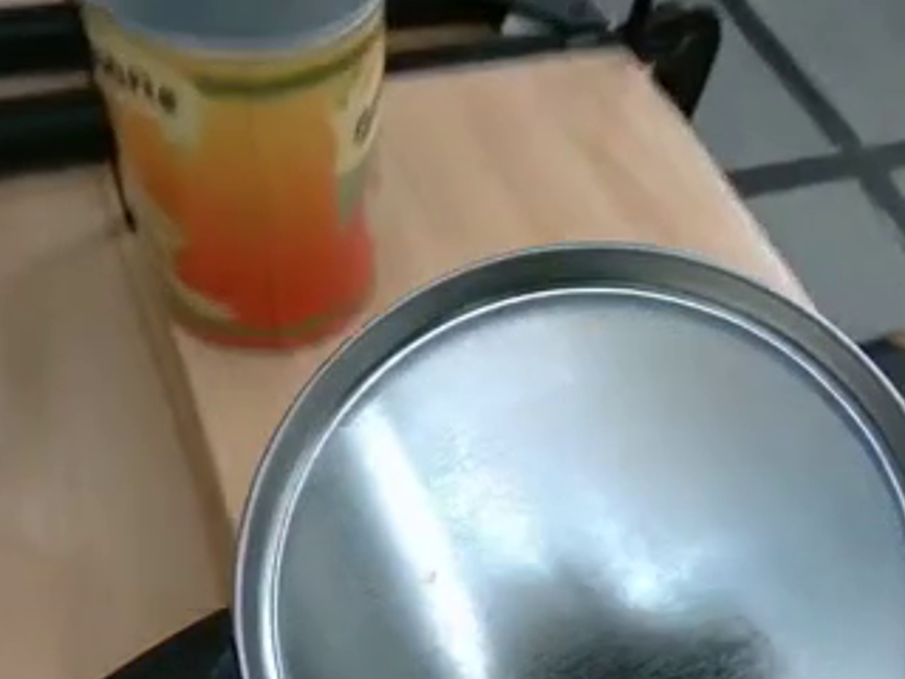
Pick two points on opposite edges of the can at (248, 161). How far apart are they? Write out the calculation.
True size ≈ 5.6 cm
Edge pixels: (120, 161), (366, 161)
Size in pixels = 366 - 120 = 246 px
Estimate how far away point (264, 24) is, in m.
0.185
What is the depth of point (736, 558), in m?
0.093
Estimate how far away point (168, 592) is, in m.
0.268
